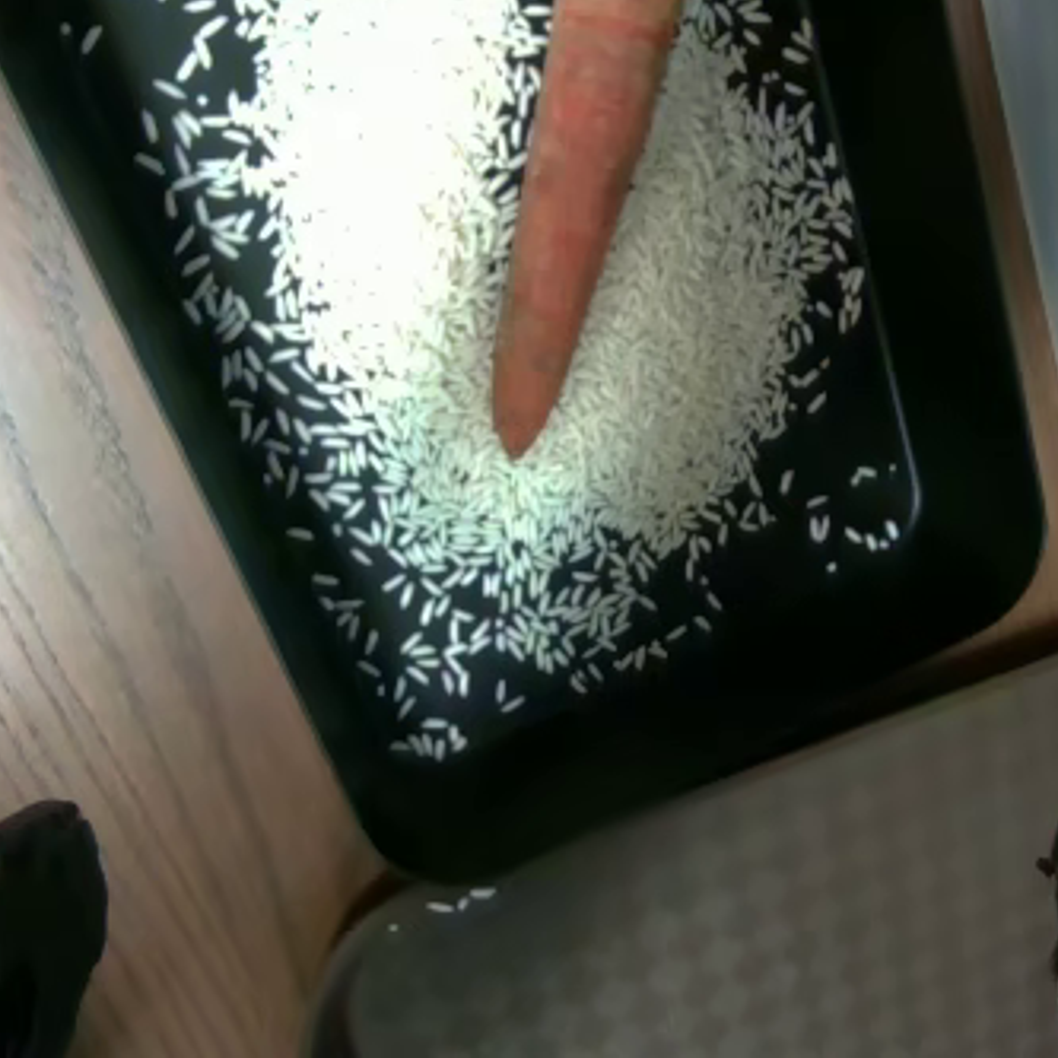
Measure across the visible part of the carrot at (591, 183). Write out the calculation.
Actual size ≈ 2.3 cm
Edge pixels: (527, 171), (627, 191)
Size in the image = √((627 - 527)² + (191 - 171)²) = 102 px
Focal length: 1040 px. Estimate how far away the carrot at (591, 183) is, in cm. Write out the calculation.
Depth = focal length × actual size / size in the image = 1040 × 2.3 / 102 = 23.5 cm
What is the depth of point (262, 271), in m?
0.233
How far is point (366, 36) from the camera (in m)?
0.227
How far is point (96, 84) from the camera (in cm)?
21.5
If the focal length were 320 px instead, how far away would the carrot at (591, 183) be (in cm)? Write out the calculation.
Depth = focal length × actual size / size in the image = 320 × 2.3 / 102 = 7.2 cm
